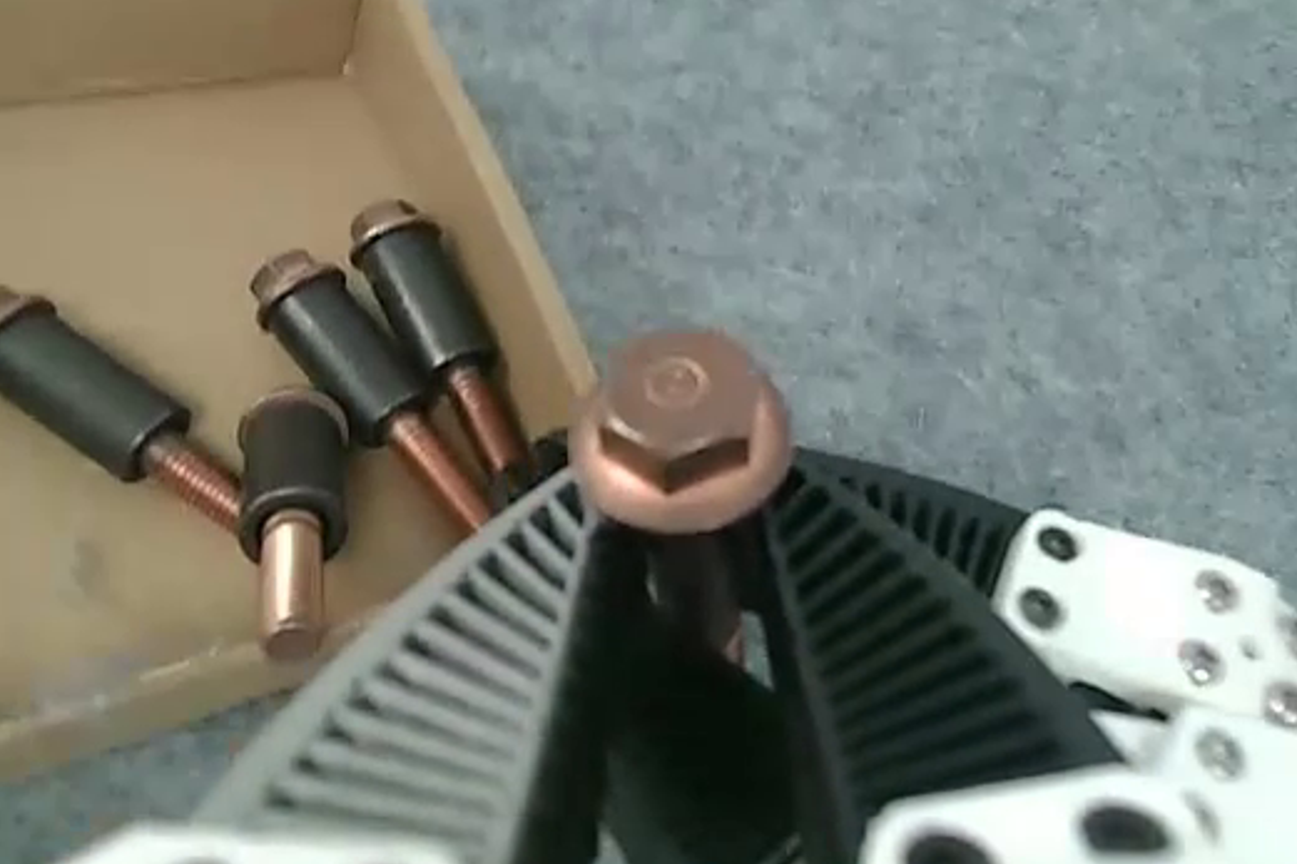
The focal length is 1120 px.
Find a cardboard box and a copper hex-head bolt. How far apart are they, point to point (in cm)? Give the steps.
Cardboard box: at (202, 113), depth ≈ 26.3 cm
Copper hex-head bolt: at (683, 432), depth ≈ 9.8 cm
Difference across the image ≈ 14.0 cm
Depth difference = 26.3 - 9.8 = 16.5 cm
Total distance = √(difference across the image² + depth difference²) = √(14.0² + 16.5²) = 21.6 cm
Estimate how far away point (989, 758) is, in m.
0.08
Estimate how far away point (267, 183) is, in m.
0.26
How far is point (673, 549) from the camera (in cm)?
10.9
